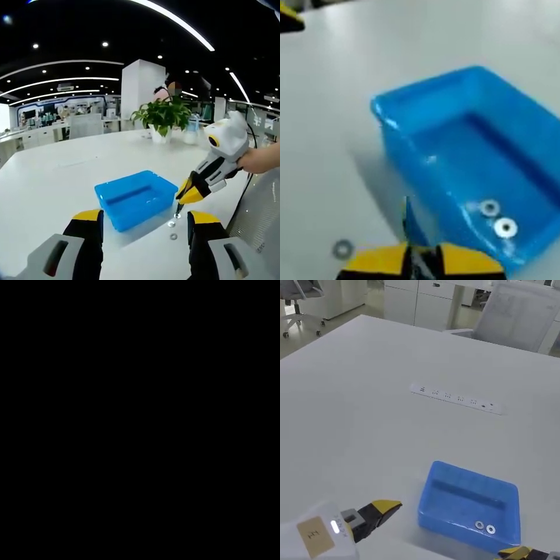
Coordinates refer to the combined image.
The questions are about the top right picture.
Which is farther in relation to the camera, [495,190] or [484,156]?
[484,156]

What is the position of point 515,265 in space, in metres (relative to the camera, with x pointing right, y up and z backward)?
(0.047, -0.063, -0.115)

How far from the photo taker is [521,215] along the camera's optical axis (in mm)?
191

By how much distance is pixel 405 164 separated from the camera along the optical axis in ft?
0.665

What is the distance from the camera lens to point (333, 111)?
0.953 ft

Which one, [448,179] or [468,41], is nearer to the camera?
[448,179]

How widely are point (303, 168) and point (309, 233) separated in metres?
0.069

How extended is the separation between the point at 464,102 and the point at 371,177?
4.76 inches

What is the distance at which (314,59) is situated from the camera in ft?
1.286

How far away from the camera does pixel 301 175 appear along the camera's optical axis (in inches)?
8.76

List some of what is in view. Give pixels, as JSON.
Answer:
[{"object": "container", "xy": [430, 159]}]

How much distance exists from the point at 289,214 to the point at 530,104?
0.222 metres

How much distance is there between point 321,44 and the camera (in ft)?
1.428

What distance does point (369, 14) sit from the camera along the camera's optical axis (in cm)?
55.9

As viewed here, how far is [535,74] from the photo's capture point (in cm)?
35.3

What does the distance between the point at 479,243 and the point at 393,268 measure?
0.067 meters

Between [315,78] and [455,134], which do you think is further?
[315,78]

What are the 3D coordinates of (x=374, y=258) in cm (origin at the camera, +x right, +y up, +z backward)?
(-1.7, -4.4, -9.1)
